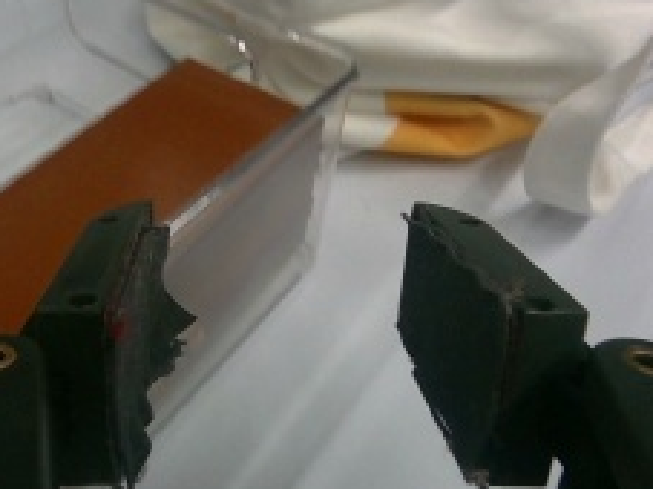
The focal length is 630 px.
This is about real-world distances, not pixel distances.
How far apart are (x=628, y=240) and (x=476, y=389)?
18.5 cm

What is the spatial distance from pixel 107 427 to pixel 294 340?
13.2 centimetres

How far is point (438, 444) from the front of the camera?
0.18m

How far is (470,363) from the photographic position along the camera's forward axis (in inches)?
3.23

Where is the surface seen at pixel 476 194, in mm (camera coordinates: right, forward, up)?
(55, 248, 19)

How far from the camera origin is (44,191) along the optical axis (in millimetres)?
141

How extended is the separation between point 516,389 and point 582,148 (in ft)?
0.48

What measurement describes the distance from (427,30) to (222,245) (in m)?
0.12

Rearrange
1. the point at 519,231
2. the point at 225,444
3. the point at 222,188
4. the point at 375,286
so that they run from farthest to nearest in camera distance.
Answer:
the point at 519,231 → the point at 375,286 → the point at 225,444 → the point at 222,188

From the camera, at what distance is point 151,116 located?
0.16 m

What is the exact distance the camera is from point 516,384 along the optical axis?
76 millimetres

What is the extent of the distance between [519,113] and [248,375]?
0.14 m

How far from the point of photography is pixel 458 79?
22.7cm

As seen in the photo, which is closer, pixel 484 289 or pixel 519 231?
pixel 484 289

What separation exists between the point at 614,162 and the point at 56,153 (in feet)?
0.65

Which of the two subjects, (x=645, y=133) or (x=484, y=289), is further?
(x=645, y=133)

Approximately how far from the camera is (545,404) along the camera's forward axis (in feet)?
0.25

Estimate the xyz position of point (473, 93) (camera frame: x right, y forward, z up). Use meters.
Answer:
(0.051, 0.233, 0.054)

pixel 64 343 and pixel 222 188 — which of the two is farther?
pixel 222 188

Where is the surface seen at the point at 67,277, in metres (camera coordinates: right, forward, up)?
(-0.030, 0.069, -0.004)

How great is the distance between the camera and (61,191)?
14.1 centimetres

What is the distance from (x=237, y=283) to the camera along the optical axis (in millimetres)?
169

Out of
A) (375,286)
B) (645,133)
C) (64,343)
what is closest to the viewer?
(64,343)
